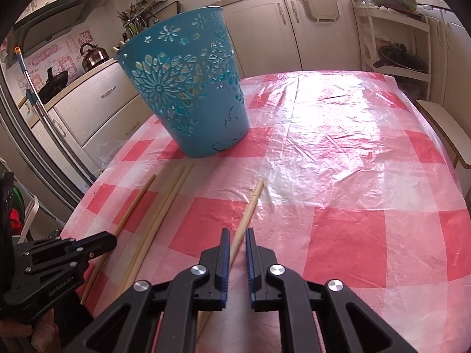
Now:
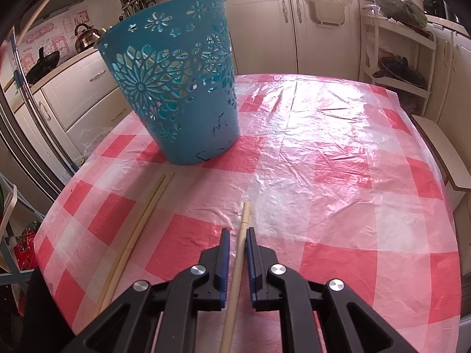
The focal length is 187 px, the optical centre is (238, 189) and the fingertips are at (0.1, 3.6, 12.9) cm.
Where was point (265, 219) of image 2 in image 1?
[277, 191]
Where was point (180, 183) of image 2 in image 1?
[199, 172]
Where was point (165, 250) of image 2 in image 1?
[187, 229]
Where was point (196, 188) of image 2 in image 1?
[213, 174]
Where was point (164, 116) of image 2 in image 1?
[181, 113]
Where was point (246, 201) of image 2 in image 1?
[259, 179]
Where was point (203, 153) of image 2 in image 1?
[218, 144]
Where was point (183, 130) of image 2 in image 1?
[198, 124]
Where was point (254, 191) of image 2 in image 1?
[265, 170]
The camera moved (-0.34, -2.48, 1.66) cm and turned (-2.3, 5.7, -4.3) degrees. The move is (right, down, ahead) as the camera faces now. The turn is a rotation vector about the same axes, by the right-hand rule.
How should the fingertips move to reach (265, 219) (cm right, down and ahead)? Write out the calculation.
Same point in image 1: (277, 191)
Lens distortion: small
With the camera's turn undone = (277, 191) rotated by (2.3, -5.7, 4.3) degrees = (258, 186)
Parallax in y = 186 - 219 = -33 px
Pixels from centre = 186 - 189 = -3 px
Depth = (focal length * move down - pixels from centre * move ahead) / parallax = (187 * (-2.48) - (-3) * 1.66) / (-33) = (-463.76 - (-4.98)) / (-33) = -458.78 / (-33) = 13.9 cm
Right of the camera = (x - centre x) * depth / focal length = (265 - 238) * 13.9 / 187 = 2.0 cm
Down from the camera = (y - centre y) * depth / focal length = (219 - 189) * 13.9 / 187 = 2.2 cm
Offset = (right, down, depth) - fingertips = (2.0, 2.2, 13.9) - (0.1, 3.6, 12.9) = (1.9, -1.4, 1.0) cm
Between the fingers? maybe
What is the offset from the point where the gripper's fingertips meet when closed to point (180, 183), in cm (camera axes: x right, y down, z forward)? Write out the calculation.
Same point in image 1: (199, 172)
Lens distortion: small
With the camera's turn undone = (199, 172) rotated by (2.3, -5.7, 4.3) degrees = (181, 160)
Parallax in y = 160 - 183 = -23 px
Pixels from centre = 160 - 189 = -29 px
Depth = (focal length * move down - pixels from centre * move ahead) / parallax = (187 * (-2.48) - (-29) * 1.66) / (-23) = (-463.76 - (-48.14)) / (-23) = -415.62 / (-23) = 18.1 cm
Right of the camera: about -5.8 cm
Down from the camera: about -0.6 cm
Offset = (right, down, depth) - fingertips = (-5.8, -0.6, 18.1) - (0.1, 3.6, 12.9) = (-5.9, -4.2, 5.2) cm
Between the fingers? no
